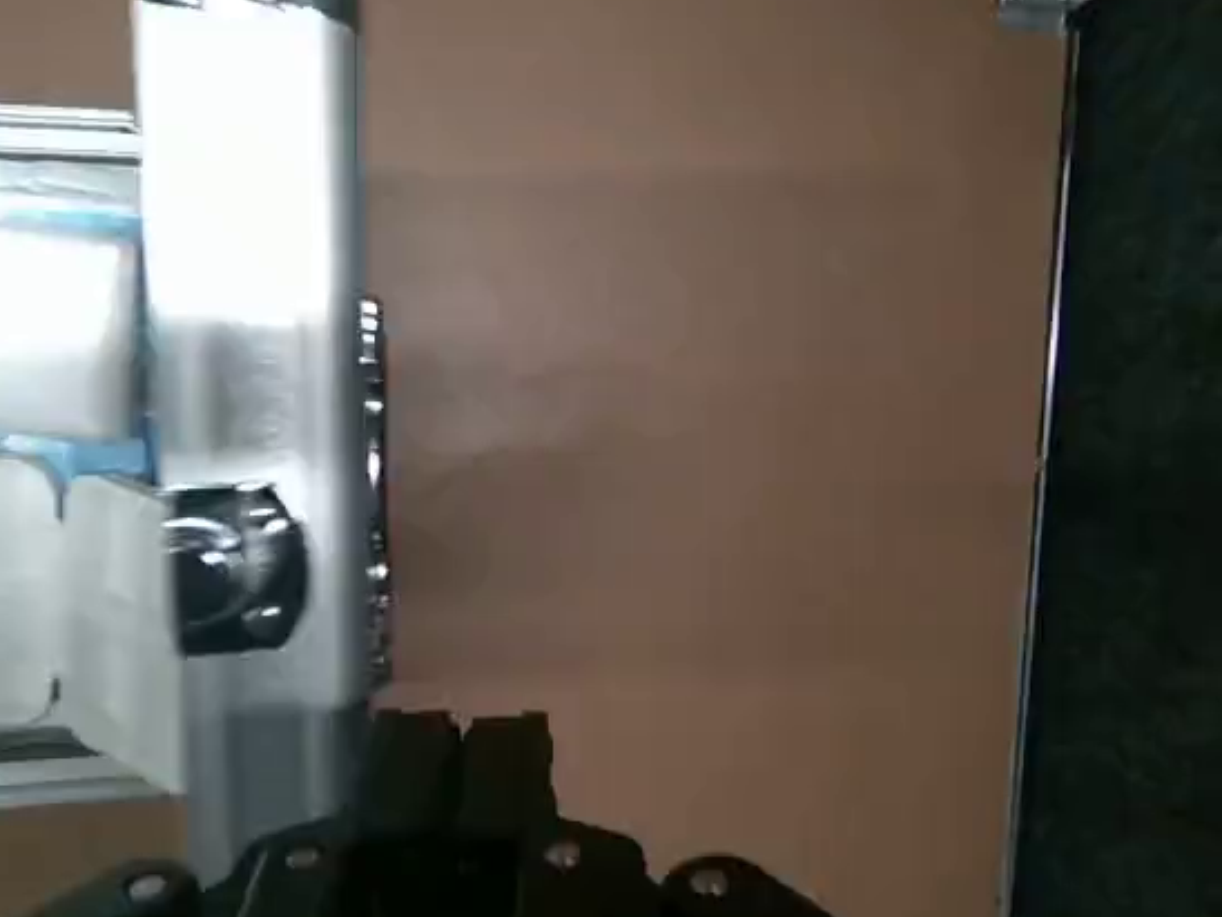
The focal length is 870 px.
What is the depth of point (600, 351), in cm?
45.9
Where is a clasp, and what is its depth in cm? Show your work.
Location: (235, 572)
Edges: (229, 488), (245, 652)
Size in pixels = sqrt((245 - 229)**2 + (652 - 488)**2) = 165 px
True size ~ 3.2 cm
Distance from the camera = focal length * true size / size in pixels = 870 * 3.2 / 165 = 16.9 cm
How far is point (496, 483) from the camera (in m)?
0.46
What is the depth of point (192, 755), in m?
0.17
